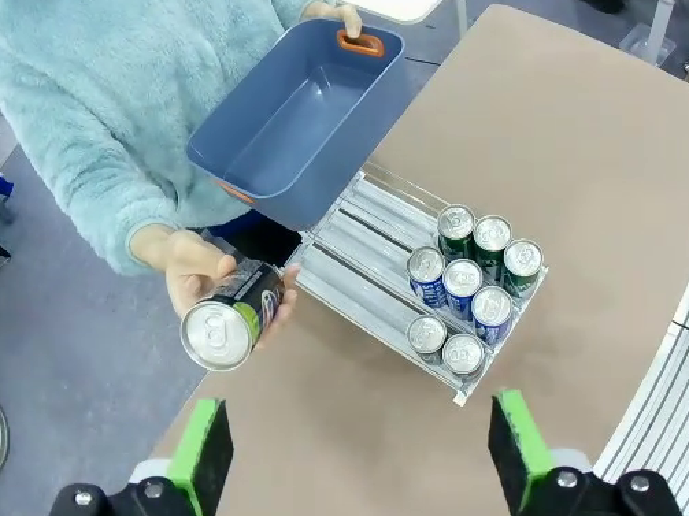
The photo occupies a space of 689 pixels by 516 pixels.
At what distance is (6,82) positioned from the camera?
1.605ft

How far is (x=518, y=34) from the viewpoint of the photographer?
3.002 ft

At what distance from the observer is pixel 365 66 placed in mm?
668

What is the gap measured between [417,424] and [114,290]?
1761 mm

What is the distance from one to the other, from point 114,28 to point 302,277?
0.493 meters

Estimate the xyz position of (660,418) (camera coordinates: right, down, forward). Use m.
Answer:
(0.555, 0.286, 0.715)

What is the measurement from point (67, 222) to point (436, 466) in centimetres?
231.3

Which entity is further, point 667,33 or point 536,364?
point 667,33

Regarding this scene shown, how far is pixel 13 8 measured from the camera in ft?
1.463

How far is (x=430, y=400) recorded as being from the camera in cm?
71.2

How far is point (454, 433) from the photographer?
68.5 cm

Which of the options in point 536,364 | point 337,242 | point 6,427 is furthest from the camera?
point 6,427

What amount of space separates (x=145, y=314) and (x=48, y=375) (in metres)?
0.628

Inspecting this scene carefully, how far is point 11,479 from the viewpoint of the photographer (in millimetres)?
1818

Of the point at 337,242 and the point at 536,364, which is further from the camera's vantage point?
the point at 337,242

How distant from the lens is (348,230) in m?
0.841

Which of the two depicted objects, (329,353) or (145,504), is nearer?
(145,504)

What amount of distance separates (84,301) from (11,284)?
63.3cm

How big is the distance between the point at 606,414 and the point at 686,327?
10.70 inches

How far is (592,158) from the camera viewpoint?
77.6cm

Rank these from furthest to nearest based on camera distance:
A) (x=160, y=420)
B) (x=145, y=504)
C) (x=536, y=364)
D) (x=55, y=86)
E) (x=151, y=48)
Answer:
(x=160, y=420)
(x=536, y=364)
(x=151, y=48)
(x=55, y=86)
(x=145, y=504)

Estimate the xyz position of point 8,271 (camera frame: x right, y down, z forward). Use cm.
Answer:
(-186.3, 8.3, 230.2)

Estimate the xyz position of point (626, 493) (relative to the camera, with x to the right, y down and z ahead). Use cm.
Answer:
(6.0, 5.1, 8.6)
